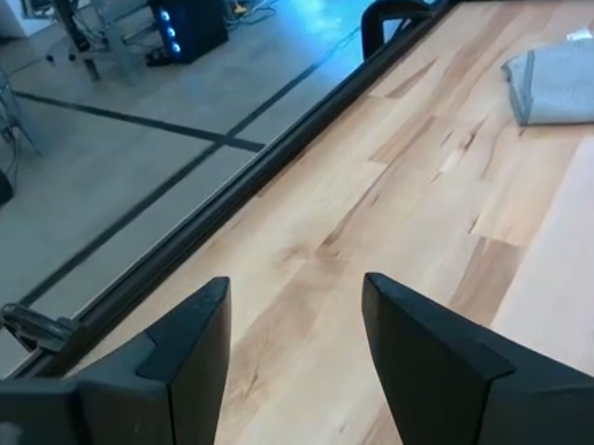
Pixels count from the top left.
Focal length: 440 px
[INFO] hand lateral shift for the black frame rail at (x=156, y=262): Left 0.092 metres.
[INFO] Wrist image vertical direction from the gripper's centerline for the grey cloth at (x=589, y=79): Up.
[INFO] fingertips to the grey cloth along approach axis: 0.323 metres.
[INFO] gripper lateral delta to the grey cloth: Right 0.298 metres.
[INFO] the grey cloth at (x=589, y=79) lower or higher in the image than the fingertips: Higher.
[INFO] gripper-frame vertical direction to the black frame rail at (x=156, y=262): Down.
